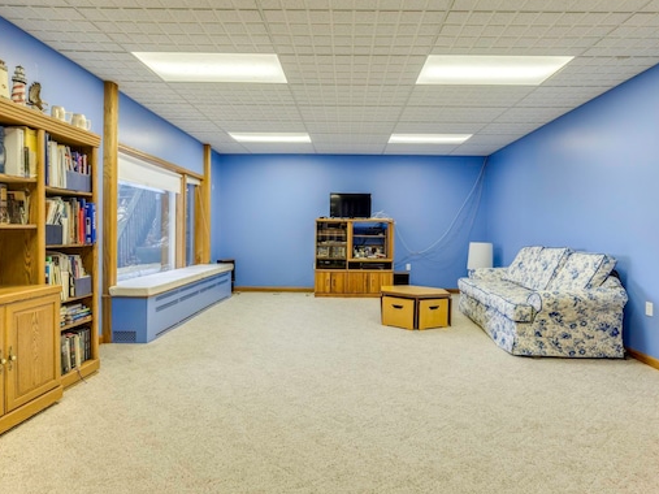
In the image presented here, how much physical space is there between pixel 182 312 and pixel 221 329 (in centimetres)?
71

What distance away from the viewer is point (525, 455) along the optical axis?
2117 mm

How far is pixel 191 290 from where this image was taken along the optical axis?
5704mm

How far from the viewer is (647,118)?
3.47 metres

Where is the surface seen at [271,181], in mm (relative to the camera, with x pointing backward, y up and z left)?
(-7949, 1291, 1123)

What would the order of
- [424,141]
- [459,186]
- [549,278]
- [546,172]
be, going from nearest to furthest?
[549,278]
[546,172]
[424,141]
[459,186]

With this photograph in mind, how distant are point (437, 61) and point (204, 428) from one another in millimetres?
3433

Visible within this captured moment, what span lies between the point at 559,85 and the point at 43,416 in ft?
16.7

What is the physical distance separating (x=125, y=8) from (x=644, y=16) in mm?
3569

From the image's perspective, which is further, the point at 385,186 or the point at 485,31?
the point at 385,186

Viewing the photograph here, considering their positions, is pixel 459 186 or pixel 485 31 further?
pixel 459 186

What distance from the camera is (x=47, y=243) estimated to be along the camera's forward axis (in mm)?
3032

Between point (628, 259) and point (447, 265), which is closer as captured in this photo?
point (628, 259)

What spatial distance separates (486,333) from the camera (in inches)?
184

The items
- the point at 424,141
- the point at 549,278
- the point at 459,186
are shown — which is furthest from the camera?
the point at 459,186

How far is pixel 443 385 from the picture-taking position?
313cm

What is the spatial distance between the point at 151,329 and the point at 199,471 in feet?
9.12

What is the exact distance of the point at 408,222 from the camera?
25.7ft

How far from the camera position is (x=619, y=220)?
154 inches

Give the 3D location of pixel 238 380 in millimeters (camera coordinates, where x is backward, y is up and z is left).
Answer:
(-3317, -1064, 718)

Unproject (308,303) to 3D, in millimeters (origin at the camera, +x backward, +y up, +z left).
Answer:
(-6739, -930, 325)

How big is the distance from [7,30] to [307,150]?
15.9ft

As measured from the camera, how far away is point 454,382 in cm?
319
